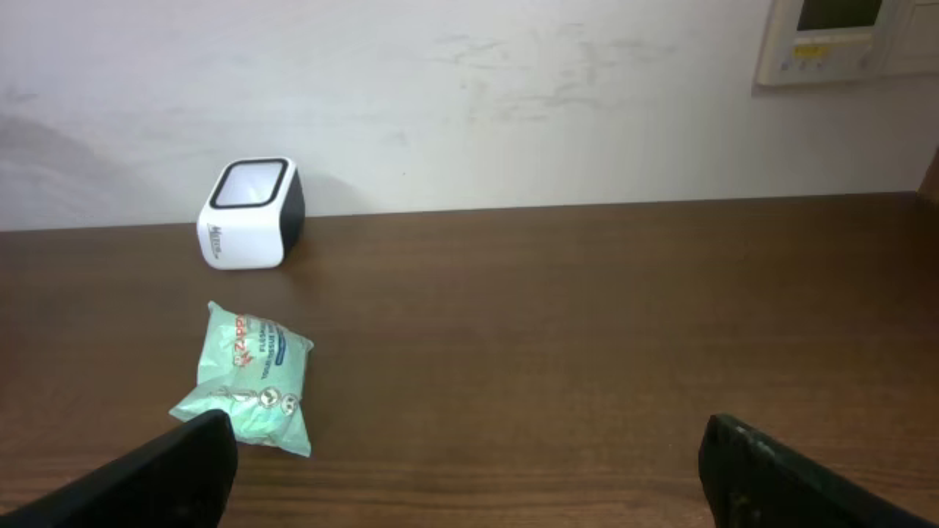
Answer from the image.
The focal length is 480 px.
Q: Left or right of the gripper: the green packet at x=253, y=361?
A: Hmm, left.
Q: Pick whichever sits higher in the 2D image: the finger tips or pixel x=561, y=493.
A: The finger tips are higher in the 2D image.
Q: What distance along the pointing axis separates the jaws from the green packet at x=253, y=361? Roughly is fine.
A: Roughly 18 cm.
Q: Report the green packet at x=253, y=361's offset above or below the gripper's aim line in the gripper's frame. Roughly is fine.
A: It's 12 cm down.
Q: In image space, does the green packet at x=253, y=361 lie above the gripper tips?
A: Yes.
